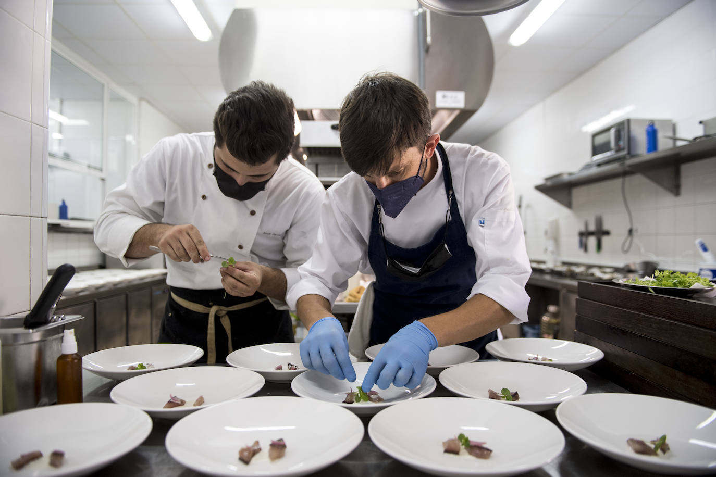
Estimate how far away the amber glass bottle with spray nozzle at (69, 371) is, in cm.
90.9
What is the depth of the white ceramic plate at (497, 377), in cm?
110.0
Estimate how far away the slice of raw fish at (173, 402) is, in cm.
93.8
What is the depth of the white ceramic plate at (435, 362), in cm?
134.3
